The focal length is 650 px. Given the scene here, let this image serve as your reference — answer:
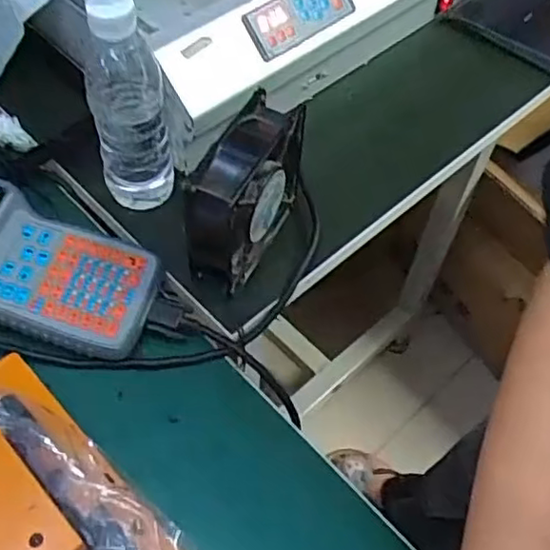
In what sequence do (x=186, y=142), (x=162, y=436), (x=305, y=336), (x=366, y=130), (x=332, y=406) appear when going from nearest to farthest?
(x=162, y=436) < (x=186, y=142) < (x=366, y=130) < (x=305, y=336) < (x=332, y=406)

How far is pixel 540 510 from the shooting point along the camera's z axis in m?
0.320

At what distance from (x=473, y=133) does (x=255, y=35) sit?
0.809 feet

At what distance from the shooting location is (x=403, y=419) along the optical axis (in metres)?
1.274

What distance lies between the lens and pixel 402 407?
1.285 metres

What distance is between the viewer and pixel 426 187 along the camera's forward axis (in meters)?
0.610

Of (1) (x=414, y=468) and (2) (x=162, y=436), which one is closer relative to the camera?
(2) (x=162, y=436)

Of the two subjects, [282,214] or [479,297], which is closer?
[282,214]

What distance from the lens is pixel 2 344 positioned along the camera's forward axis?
49.6cm

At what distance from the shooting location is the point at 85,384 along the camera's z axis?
19.46 inches

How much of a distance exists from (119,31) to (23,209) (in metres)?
0.176

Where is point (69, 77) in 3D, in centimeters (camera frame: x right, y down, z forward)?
(-21.4, -20.6, 67.7)

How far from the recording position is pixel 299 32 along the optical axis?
573 millimetres

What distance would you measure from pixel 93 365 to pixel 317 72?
1.154 ft

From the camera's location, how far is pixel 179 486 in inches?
18.12

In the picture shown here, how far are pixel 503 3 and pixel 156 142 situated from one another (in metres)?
0.517

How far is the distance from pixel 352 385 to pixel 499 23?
733 mm

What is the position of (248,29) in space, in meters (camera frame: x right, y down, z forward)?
(-0.022, -0.208, 0.553)

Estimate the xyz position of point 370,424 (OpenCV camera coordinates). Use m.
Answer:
(0.185, 0.291, 1.265)

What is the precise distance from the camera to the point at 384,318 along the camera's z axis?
119.8 cm

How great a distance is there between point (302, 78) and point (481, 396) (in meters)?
0.882

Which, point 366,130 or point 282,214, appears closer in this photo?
point 282,214

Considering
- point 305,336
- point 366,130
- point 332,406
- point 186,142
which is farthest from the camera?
point 332,406
